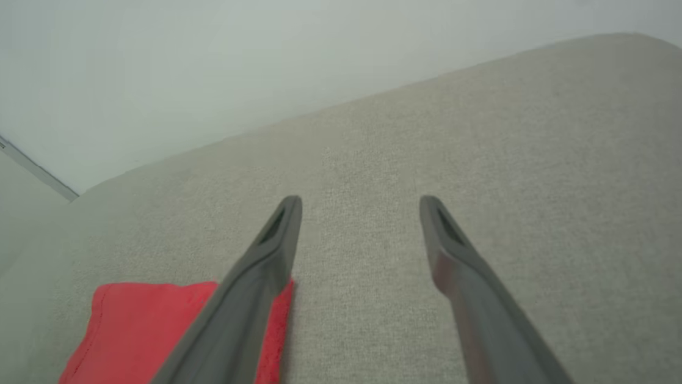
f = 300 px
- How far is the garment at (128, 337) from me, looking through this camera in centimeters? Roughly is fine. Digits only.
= 28
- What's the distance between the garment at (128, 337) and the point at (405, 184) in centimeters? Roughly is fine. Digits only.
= 29
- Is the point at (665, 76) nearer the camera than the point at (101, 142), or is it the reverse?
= point at (665, 76)
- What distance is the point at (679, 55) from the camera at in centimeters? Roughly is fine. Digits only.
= 29
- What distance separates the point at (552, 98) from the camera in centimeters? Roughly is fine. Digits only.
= 30
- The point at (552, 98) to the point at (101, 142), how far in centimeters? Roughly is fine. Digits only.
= 106
